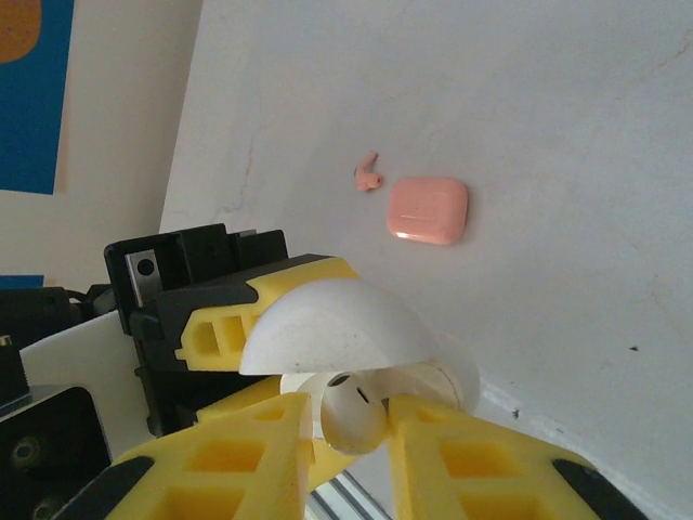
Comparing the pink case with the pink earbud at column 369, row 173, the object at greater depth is the pink earbud.
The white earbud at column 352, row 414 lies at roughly 86 millimeters from the camera.
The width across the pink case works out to 56 millimeters.
